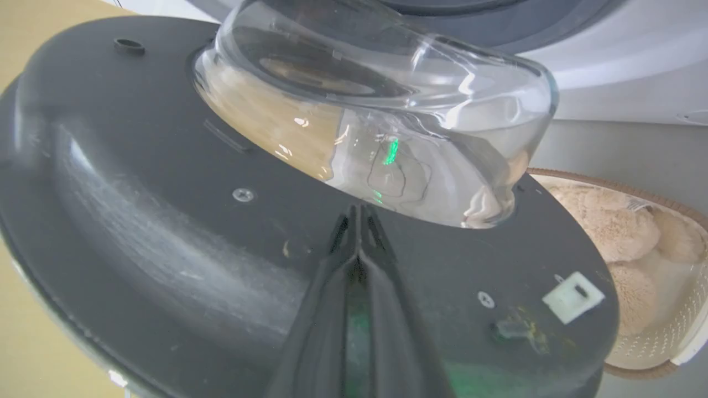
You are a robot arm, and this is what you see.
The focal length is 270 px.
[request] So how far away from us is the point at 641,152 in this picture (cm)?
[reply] about 42.1 cm
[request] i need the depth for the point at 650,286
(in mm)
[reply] about 372 mm
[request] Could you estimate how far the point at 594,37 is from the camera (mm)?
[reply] about 222 mm
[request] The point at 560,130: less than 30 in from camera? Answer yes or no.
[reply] yes
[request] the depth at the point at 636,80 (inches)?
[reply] about 9.7 in
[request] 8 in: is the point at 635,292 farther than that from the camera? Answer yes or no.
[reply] yes
